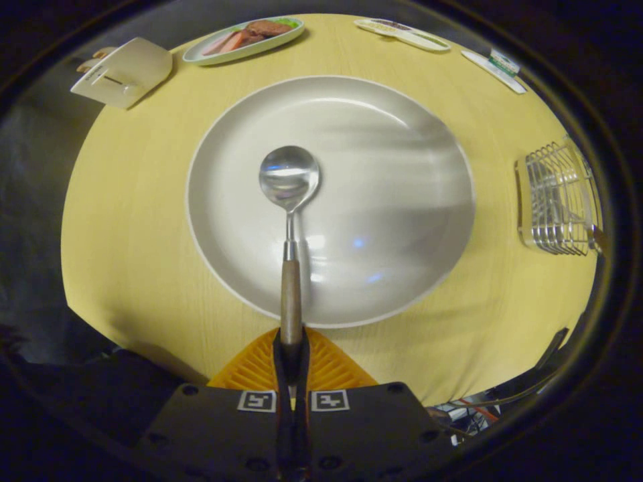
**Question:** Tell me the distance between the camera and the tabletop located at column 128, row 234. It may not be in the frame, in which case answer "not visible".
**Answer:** Roughly 18.2 centimeters from the viewpoint.

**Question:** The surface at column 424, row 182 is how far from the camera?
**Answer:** Around 15.1 centimeters.

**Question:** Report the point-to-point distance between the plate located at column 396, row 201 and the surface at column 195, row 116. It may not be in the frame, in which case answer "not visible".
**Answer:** Around 23.8 centimeters.

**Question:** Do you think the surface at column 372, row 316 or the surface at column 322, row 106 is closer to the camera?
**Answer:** Should be the surface at column 372, row 316.

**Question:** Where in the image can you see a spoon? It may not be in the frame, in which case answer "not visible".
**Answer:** column 289, row 201

